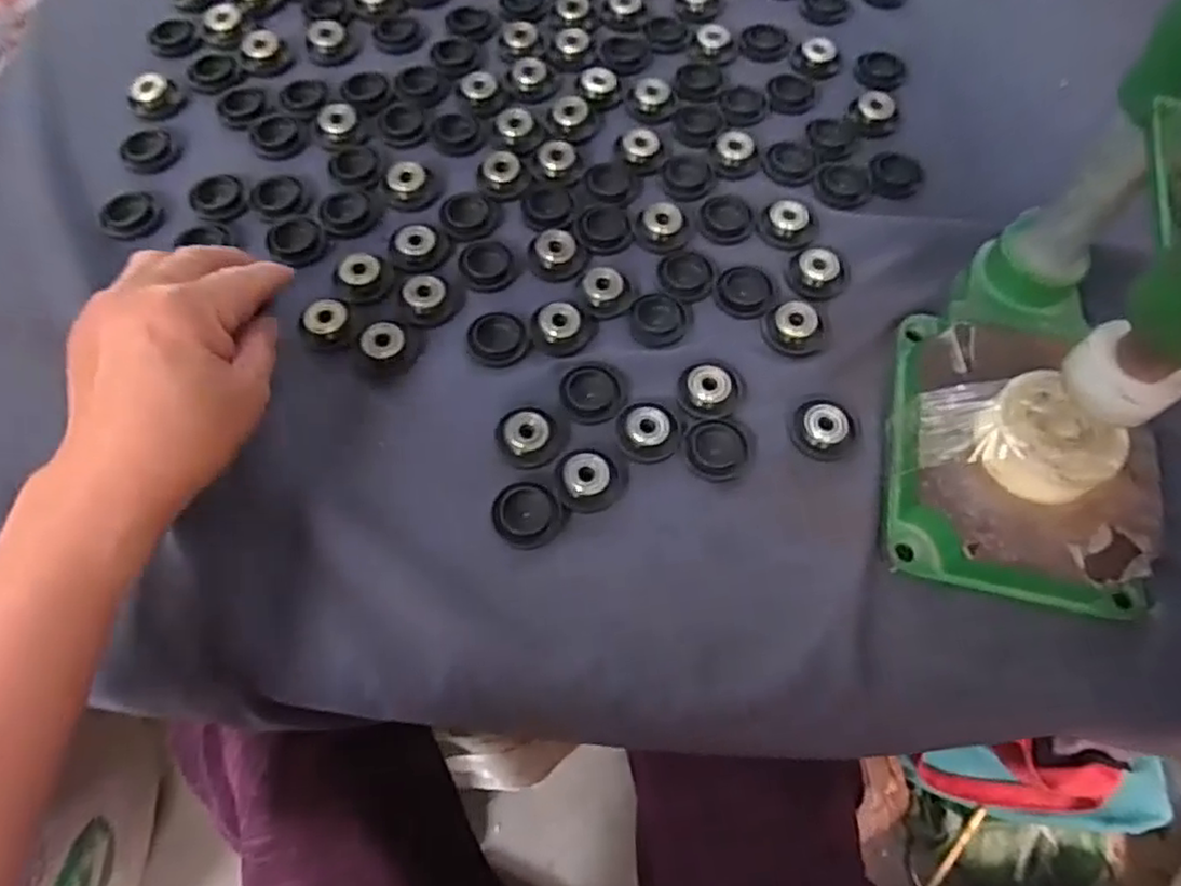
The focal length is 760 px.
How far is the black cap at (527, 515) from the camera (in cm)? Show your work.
Opposite edges: (491, 514), (563, 514)
True span ≈ 3.4 cm
Span in pixels = 563 − 491 = 72 px
Distance from the camera = focal length × true span ÷ span in pixels = 760 × 3.4 ÷ 72 = 35.9 cm
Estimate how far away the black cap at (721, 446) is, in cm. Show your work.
Opposite edges: (686, 450), (748, 450)
True span ≈ 3.1 cm
Span in pixels = 748 − 686 = 62 px
Distance from the camera = focal length × true span ÷ span in pixels = 760 × 3.1 ÷ 62 = 38.0 cm
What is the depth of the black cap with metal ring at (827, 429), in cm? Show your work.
Opposite edges: (792, 429), (855, 429)
True span ≈ 3.2 cm
Span in pixels = 855 − 792 = 63 px
Distance from the camera = focal length × true span ÷ span in pixels = 760 × 3.2 ÷ 63 = 38.6 cm
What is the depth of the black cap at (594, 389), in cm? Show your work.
Opposite edges: (559, 393), (622, 393)
True span ≈ 3.3 cm
Span in pixels = 622 − 559 = 63 px
Distance from the camera = focal length × true span ÷ span in pixels = 760 × 3.3 ÷ 63 = 39.8 cm
